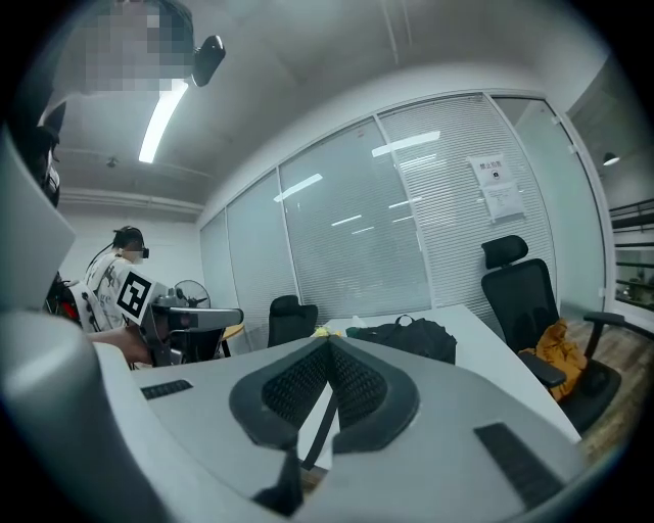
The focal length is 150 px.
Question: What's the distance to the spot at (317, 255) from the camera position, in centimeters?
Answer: 129.8 cm

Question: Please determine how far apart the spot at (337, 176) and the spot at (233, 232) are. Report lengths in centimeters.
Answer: 149.6 cm

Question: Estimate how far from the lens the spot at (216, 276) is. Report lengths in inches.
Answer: 81.1 in

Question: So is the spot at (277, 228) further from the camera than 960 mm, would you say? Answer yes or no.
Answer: yes

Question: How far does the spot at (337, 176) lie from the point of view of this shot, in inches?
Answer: 47.1 in

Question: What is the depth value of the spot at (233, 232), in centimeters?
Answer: 182.3 cm

